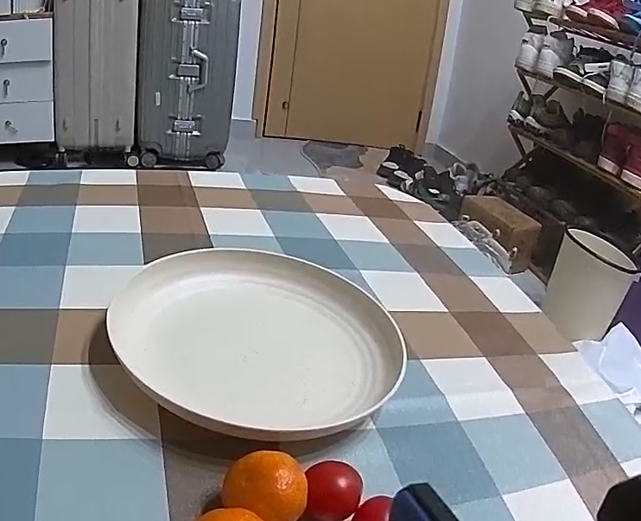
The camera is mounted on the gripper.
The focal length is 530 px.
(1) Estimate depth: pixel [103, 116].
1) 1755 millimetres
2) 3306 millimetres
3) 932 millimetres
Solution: 1
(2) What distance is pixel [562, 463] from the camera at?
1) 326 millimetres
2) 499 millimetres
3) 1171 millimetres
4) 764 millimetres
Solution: 1
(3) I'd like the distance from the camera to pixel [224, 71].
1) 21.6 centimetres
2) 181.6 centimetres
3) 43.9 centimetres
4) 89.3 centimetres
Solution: 2
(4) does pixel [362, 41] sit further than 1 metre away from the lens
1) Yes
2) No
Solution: 1
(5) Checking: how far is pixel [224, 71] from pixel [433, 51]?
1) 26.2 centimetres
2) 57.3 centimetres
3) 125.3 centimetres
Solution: 3
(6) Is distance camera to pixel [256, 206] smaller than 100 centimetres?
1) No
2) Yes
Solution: 2
